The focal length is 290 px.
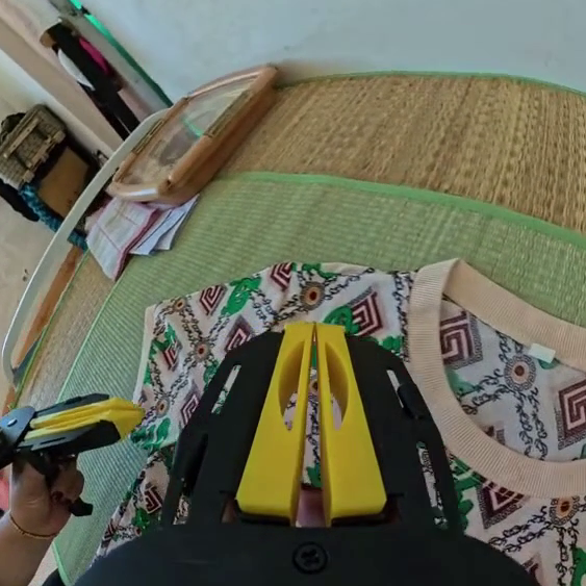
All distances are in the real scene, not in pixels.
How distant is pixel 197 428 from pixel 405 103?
17.69 inches

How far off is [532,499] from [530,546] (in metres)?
0.033

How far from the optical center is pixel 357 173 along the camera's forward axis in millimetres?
316

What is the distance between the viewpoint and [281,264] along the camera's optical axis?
0.289 metres

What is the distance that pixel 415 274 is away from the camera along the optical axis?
0.704ft

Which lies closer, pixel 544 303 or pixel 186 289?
pixel 544 303

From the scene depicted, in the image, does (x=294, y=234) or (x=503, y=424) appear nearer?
(x=503, y=424)

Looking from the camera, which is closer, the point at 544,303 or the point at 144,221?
the point at 544,303

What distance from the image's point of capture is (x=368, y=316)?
225 mm

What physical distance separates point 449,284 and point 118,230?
2.024ft

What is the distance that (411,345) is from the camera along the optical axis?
19.7cm

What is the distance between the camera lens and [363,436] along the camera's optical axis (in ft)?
0.224

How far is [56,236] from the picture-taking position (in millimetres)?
599

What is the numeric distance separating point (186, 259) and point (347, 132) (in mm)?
278

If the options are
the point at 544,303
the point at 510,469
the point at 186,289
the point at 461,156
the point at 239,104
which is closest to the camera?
the point at 510,469

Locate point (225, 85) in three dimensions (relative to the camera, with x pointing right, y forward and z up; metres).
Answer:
(-0.158, 0.578, 0.476)

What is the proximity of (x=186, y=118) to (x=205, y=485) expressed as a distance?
2.468ft

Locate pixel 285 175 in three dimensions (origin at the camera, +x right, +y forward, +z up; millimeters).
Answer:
(-11, 375, 156)

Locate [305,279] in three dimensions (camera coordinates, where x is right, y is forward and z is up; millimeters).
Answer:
(11, 269, 13)

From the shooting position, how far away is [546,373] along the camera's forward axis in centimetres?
14.4

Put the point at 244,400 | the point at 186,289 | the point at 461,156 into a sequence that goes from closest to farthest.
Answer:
the point at 244,400
the point at 461,156
the point at 186,289

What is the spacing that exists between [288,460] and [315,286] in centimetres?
20.5

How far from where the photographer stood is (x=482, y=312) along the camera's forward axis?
18.3 cm
